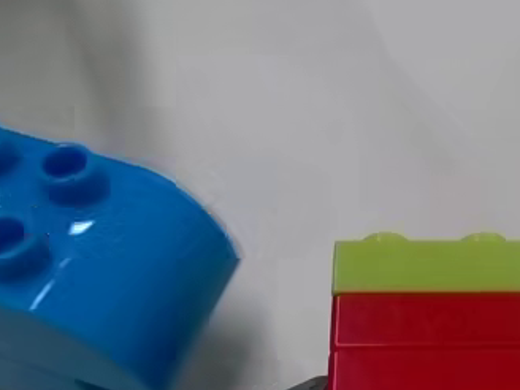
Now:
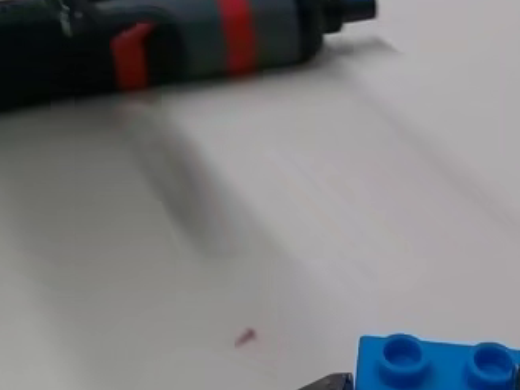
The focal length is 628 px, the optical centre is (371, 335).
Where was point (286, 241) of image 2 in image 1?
[145, 96]
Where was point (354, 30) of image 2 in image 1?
out of view
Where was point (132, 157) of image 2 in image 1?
out of view
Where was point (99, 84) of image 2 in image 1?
out of view
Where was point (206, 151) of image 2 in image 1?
out of view
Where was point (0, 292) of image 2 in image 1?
out of view
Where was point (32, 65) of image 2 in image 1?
out of view
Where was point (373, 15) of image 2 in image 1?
out of view
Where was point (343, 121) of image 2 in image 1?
out of view
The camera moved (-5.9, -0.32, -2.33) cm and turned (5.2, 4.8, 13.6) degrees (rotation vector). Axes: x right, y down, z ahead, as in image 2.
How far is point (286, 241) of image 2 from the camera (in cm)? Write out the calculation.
In image 1: (145, 96)
Lens distortion: small
With the camera's turn undone = (145, 96) rotated by (-5.2, -4.8, -13.6) degrees = (46, 217)
Shift in x = 46 - 286 = -240 px
Pixels from centre = 46 - 371 = -325 px
Depth = (focal length · move right - pixels from centre · move ahead) / shift = (628 · (-5.9) - (-325) · (-2.33)) / (-240) = (-3705.2 - 757.25) / (-240) = -4462.45 / (-240) = 18.6 cm
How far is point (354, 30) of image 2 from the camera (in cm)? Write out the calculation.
In image 1: out of view, so can't triangulate
Estimated depth ≈ 26.6 cm
